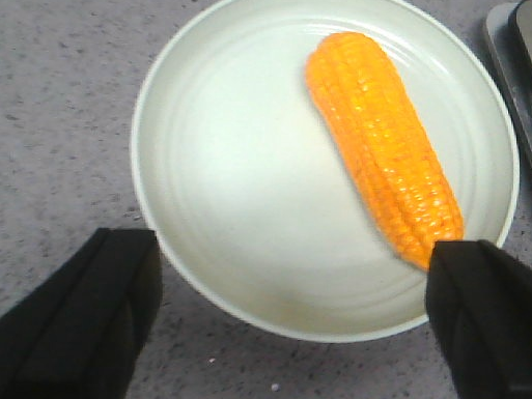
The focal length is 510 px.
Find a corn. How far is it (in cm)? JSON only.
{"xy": [383, 146], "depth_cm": 25.0}
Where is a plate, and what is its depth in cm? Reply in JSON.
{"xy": [224, 187], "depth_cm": 26.4}
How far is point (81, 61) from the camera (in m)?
0.29
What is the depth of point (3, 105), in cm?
27.1
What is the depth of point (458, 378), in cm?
8.9
